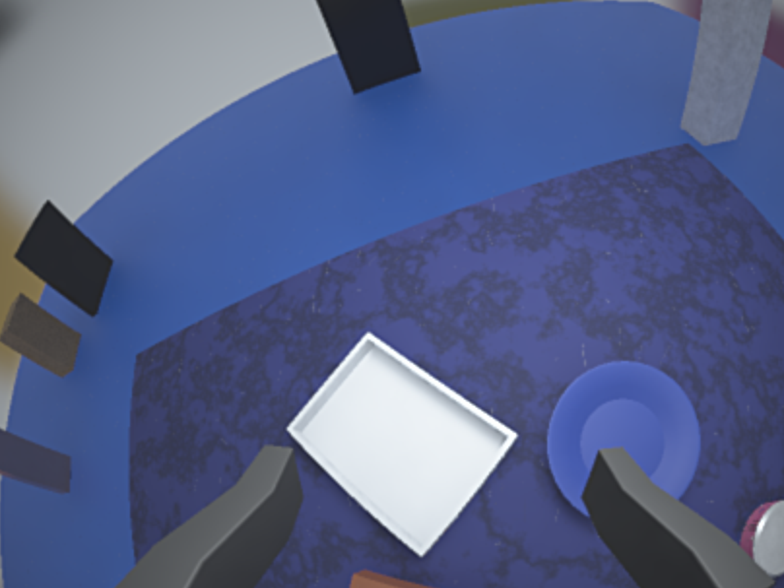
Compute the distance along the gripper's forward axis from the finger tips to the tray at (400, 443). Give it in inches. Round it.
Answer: 9in.
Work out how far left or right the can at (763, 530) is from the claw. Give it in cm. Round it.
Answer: Something like 34cm right.
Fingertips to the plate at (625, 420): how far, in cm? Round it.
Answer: The plate at (625, 420) is 31cm away.
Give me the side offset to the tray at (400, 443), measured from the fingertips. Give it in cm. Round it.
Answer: I'd say 3cm left.
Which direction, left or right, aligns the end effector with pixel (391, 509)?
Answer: Left, that's it.
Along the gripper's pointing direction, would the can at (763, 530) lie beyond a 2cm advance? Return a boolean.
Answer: True
